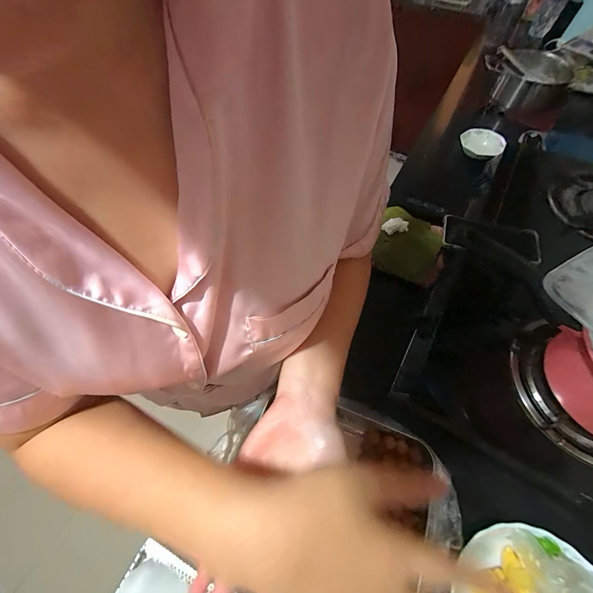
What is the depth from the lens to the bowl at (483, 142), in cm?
77.7
